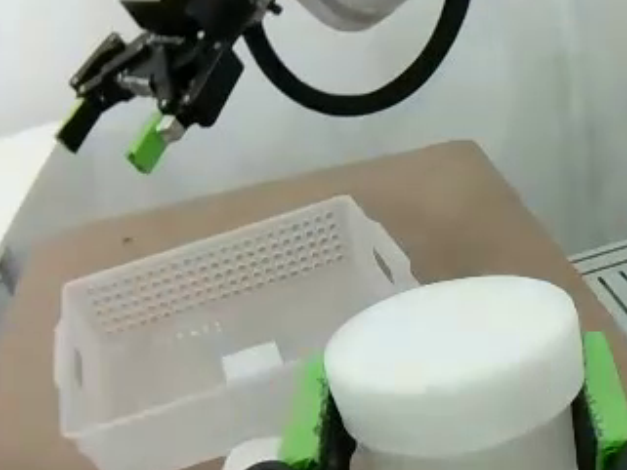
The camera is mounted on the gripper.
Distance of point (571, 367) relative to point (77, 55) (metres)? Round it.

1.4 meters

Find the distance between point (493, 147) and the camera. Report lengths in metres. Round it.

1.5 meters

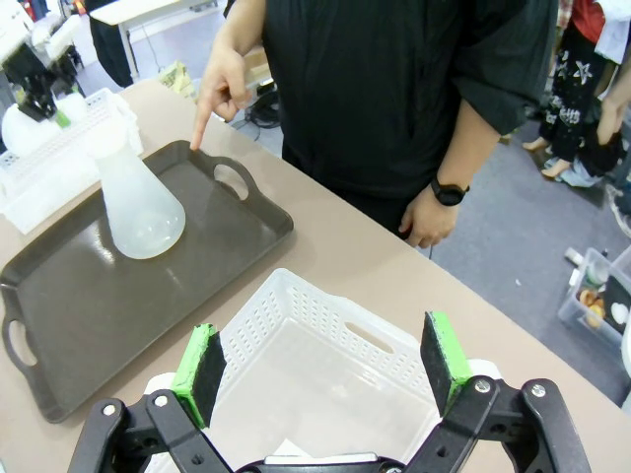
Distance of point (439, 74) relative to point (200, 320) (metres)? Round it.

0.4 meters

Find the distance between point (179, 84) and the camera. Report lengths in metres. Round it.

1.9 meters

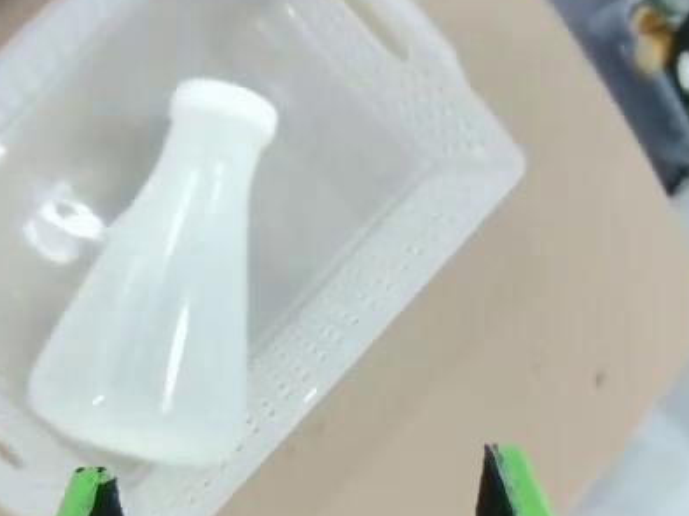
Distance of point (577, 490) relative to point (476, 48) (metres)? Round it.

0.3 meters

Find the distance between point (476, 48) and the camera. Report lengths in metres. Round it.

0.4 meters

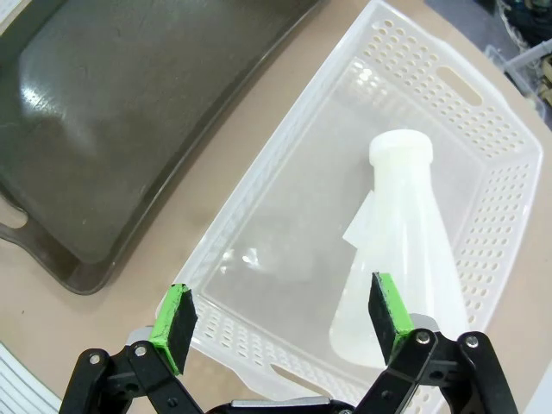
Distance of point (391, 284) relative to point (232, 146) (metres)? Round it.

0.2 meters

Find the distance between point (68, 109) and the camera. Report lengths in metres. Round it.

0.2 meters

